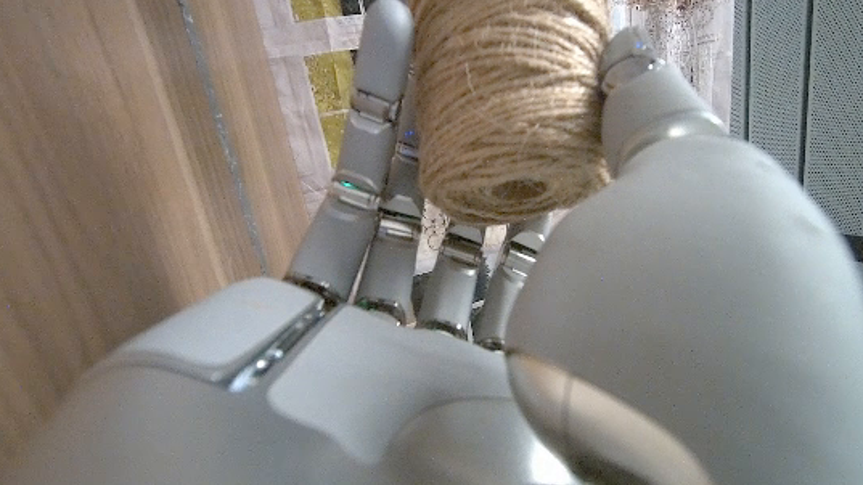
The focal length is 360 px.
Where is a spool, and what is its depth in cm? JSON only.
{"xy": [507, 79], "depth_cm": 9.2}
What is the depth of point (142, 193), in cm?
17.8
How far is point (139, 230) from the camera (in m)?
0.170
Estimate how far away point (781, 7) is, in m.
1.186
